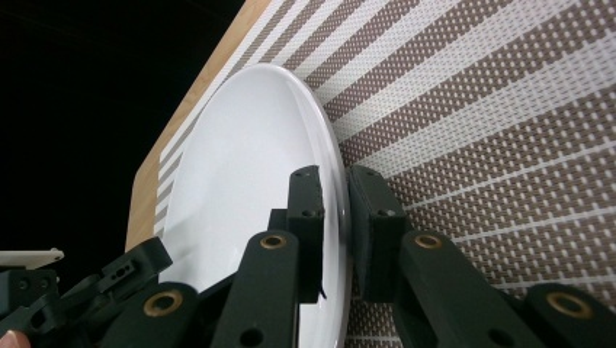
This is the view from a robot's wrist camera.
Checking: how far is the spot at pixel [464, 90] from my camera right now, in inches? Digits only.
3.6
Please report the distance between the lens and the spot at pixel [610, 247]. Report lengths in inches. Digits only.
2.5
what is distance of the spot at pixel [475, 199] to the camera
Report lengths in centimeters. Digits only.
8.5
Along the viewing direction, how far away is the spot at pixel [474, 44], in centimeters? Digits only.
9.2
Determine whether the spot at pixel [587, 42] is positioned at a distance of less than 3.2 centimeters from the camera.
no
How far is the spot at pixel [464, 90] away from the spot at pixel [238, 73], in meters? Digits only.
0.126
